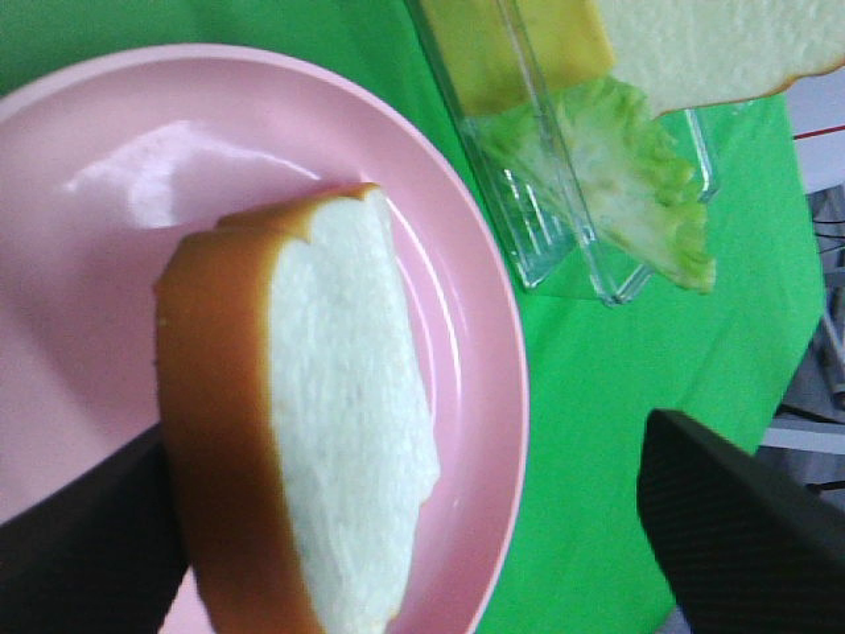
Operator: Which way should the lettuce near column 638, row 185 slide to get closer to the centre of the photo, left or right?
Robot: left
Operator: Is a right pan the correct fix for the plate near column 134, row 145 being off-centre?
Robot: no
